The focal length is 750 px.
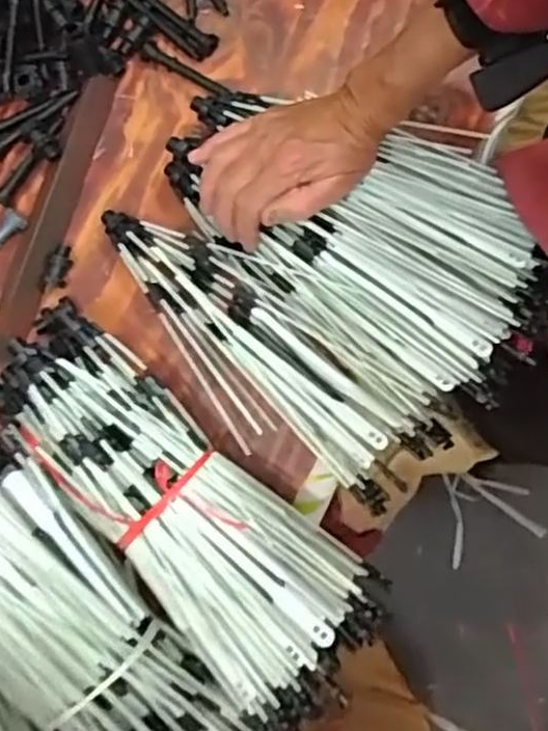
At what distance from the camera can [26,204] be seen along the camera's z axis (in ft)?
2.171

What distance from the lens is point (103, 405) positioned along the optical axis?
54.9 cm

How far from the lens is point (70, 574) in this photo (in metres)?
0.569

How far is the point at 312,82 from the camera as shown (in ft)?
2.158

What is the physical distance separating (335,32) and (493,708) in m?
1.252

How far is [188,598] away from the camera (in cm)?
56.2

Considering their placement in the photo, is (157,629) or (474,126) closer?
(157,629)

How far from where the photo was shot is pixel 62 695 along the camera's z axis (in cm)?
56.3

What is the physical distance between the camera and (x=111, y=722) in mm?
575

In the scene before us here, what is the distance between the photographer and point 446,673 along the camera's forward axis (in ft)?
4.755

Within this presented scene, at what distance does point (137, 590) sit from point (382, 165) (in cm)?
38.2

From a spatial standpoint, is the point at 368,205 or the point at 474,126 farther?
the point at 474,126

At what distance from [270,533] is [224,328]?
15.7 cm

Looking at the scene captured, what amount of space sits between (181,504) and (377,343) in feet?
0.642

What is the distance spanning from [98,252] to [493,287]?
1.104 feet

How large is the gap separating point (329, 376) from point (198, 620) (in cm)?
19.9

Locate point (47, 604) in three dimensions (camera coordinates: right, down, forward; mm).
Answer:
(-160, 162, 555)

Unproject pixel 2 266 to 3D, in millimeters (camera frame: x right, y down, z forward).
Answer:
(-243, -91, 656)

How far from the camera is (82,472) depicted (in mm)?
558

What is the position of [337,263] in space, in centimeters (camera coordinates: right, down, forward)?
(4.9, -8.3, 58.2)
